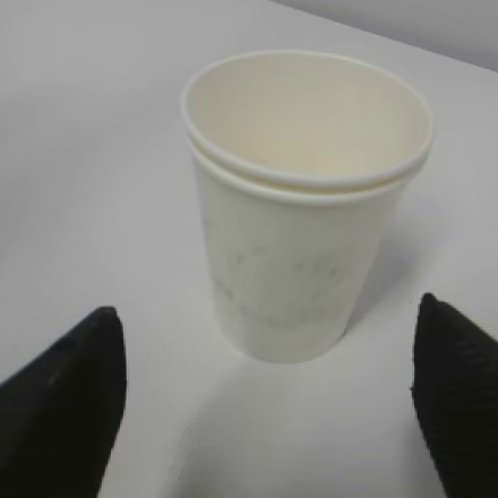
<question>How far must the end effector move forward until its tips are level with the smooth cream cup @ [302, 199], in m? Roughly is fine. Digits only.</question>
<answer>0.03</answer>
